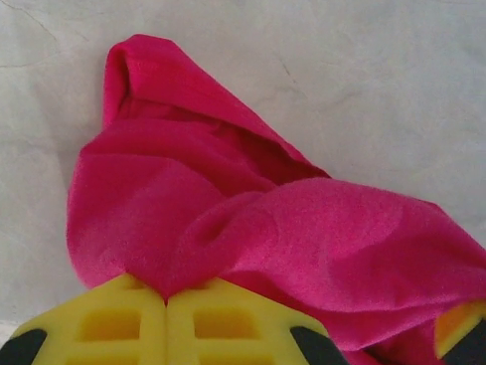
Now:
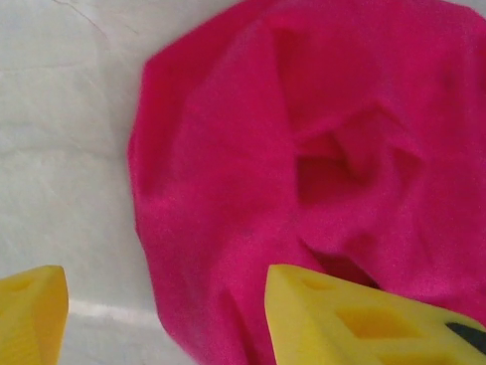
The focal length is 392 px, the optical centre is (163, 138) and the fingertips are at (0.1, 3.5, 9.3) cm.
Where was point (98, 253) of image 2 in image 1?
[48, 245]
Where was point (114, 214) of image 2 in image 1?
[62, 208]
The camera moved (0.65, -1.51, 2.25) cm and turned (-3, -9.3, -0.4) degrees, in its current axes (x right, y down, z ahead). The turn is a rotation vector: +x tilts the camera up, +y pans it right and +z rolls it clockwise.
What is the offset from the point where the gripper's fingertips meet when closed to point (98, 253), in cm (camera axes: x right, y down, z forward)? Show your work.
Same point in image 1: (48, 245)
Lens distortion: small
Corrected for the turn = (48, 245) rotated by (3, 9.3, 0.4) degrees = (115, 220)
Shift in y = 220 − 253 = -33 px
Pixels from centre = 220 − 138 = 82 px
Depth = (focal length × move down − pixels from centre × move ahead) / shift = (392 × (-1.51) − 82 × 2.25) / (-33) = (-591.92 − 184.5) / (-33) = -776.42 / (-33) = 23.5 cm
Right of the camera = (x − centre x) × depth / focal length = (98 − 163) × 23.5 / 392 = -3.9 cm
Down from the camera = (y − centre y) × depth / focal length = (253 − 138) × 23.5 / 392 = 6.9 cm
From the fingertips = (right, down, depth) − fingertips = (-3.9, 6.9, 23.5) − (0.1, 3.5, 9.3) = (-4.0, 3.4, 14.2) cm
Between the fingers? no
